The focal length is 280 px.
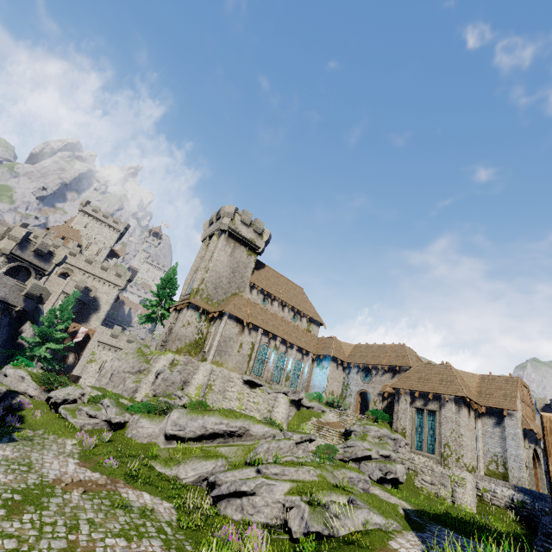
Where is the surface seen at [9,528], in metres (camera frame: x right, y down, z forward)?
(-7.24, 6.84, 7.49)

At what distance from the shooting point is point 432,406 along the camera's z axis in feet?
81.7

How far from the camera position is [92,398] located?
65.0ft

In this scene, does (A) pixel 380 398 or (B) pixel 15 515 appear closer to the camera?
(B) pixel 15 515

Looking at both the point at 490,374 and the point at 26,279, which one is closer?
the point at 490,374

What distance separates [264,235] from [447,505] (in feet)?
108

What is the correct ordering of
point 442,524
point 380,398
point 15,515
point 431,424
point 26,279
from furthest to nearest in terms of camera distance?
point 26,279, point 380,398, point 431,424, point 442,524, point 15,515

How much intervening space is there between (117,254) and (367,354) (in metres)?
68.7

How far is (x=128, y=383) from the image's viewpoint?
90.4 ft

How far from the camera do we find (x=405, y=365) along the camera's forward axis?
30.9 metres

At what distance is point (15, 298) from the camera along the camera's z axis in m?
32.1

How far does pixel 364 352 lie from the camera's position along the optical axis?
121ft

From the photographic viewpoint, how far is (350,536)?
8.80 metres

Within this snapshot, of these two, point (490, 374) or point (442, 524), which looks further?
point (490, 374)

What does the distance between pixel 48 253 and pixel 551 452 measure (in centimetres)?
4952

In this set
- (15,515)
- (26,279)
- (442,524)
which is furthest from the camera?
(26,279)

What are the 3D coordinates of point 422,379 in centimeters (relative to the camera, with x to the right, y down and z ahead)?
(1427, 1006, 2694)

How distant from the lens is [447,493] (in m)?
21.0

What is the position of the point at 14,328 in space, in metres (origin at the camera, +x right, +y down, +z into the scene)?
(-31.00, 6.18, 32.69)

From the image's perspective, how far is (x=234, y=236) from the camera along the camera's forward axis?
37.3 m

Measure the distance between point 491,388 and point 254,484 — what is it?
966 inches

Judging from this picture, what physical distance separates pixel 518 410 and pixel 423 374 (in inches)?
283

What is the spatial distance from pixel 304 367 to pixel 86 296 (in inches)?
1742
